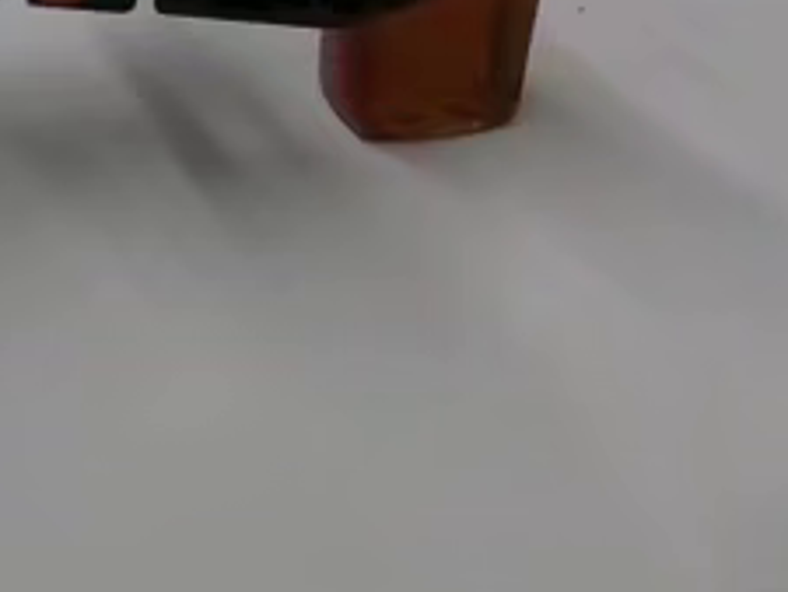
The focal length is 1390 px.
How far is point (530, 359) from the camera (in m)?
0.339
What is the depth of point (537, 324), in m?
0.351
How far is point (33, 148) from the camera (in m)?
0.409
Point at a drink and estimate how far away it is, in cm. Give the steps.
Position in the image: (432, 71)
Endpoints: (327, 38), (530, 38)
Size in pixels = 530 − 327 = 203 px
Actual size ≈ 6.2 cm
Depth = focal length × actual size / size in pixels = 1390 × 6.2 / 203 = 42.5 cm
